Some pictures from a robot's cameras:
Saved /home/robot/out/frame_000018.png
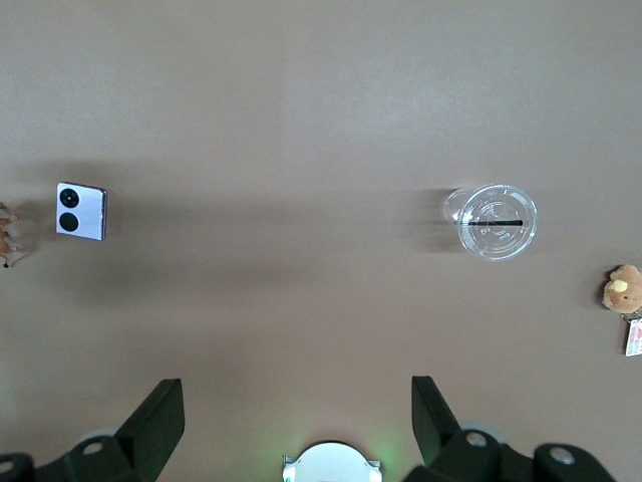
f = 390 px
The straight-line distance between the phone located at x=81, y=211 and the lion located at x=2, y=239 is 5.9 inches.
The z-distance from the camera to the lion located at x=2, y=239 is 25.1 inches.
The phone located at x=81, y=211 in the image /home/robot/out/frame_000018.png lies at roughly 24.6 inches from the camera.
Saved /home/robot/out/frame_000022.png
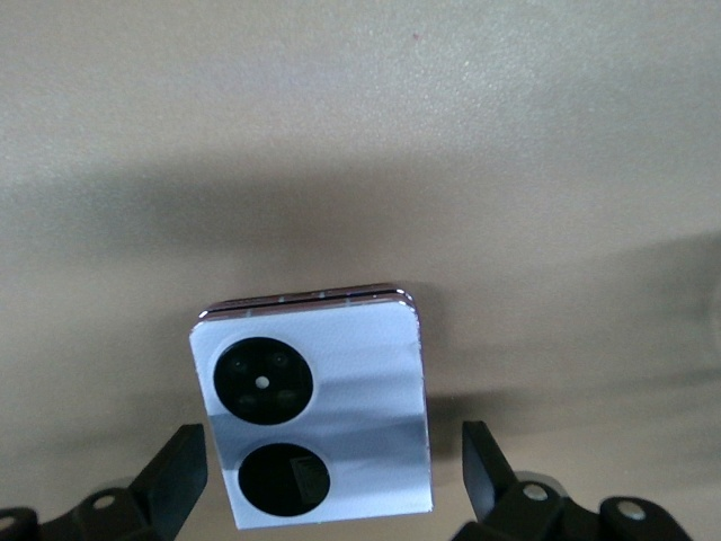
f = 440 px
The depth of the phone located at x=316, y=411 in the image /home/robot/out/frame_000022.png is 5.7 inches.
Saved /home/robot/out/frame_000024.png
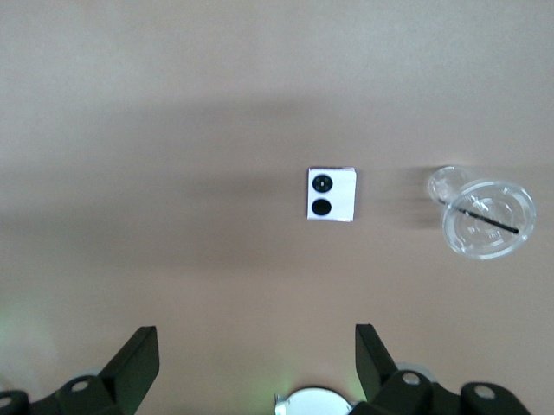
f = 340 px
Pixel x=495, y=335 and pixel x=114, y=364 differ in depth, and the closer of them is pixel x=114, y=364.
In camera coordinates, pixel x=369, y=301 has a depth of 24.0 inches.
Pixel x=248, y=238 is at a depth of 23.5 inches.
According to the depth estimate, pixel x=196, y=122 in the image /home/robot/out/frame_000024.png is 20.9 inches from the camera.
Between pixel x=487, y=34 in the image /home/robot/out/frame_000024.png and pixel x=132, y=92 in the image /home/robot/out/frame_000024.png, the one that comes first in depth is pixel x=487, y=34 in the image /home/robot/out/frame_000024.png.
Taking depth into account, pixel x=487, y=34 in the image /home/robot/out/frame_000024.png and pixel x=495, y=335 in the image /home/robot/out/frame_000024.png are 19.8 inches apart.
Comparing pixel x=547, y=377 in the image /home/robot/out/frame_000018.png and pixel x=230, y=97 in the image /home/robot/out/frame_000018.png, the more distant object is pixel x=547, y=377 in the image /home/robot/out/frame_000018.png.
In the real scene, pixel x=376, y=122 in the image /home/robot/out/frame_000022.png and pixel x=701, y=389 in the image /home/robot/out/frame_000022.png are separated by 6.0 inches, point to point.
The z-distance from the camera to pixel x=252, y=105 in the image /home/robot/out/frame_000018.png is 23.4 inches.
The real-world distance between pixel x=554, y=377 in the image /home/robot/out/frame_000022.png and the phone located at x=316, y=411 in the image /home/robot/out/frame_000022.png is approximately 3.4 inches.
